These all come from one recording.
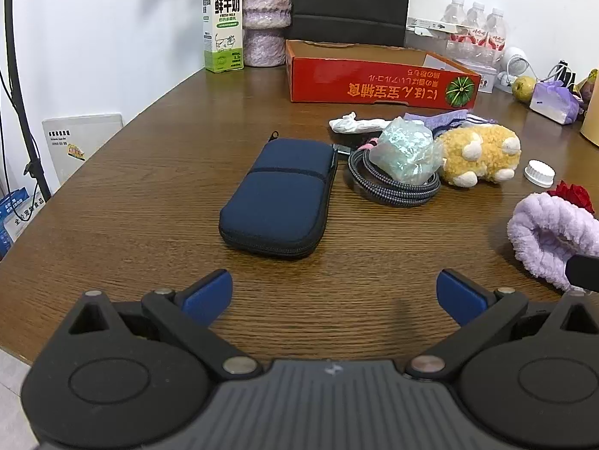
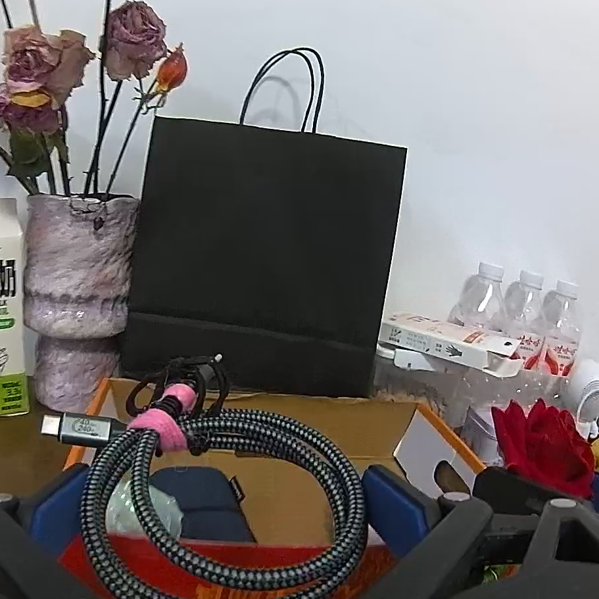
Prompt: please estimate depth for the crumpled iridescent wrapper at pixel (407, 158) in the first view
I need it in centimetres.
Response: 26.1

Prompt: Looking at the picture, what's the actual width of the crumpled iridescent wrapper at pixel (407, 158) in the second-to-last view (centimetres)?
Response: 5.8

